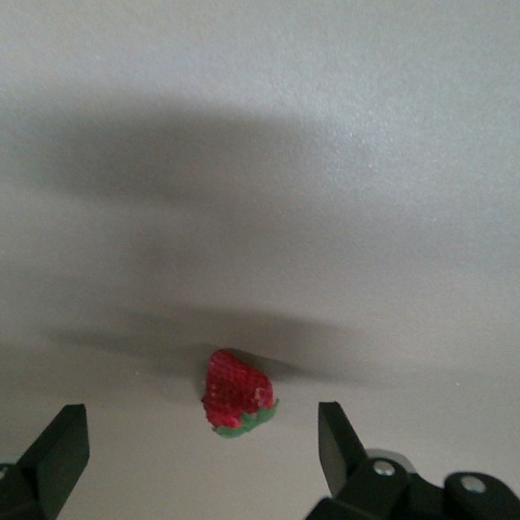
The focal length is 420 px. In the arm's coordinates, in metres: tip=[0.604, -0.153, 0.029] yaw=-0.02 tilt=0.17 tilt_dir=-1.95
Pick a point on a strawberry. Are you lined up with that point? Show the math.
Strawberry: at (239, 401)
Where the gripper would land: (208, 387)
Offset right in the image ≈ 0.013 m
Offset up in the image ≈ -0.004 m
Image right, in the arm's axes = (cos(yaw), sin(yaw)) = (cos(-0.02), sin(-0.02)) = (1.000, -0.020)
Image up, in the arm's axes = (-sin(yaw), cos(yaw)) = (0.020, 1.000)
Move = offset right × image right + offset up × image up = 0.013 × (1.000, -0.020) + (-0.004) × (0.020, 1.000) = (0.013, -0.004) m
Goal = tip + move = (0.604, -0.153) + (0.013, -0.004) = (0.617, -0.157) m
Length of the move = √(0.013² + (-0.004)²) = 0.014 m
Lined up (within 0.02 m)? 0.014 < 0.02, so yes
